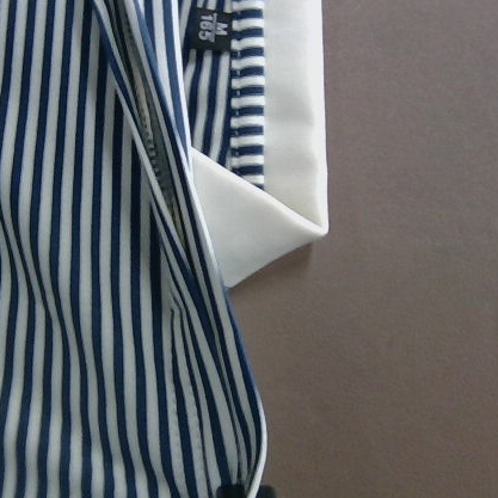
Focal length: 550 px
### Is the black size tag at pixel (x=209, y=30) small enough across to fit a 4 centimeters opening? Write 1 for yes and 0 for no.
1

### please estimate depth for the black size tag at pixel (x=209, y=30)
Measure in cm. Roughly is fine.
19 centimeters

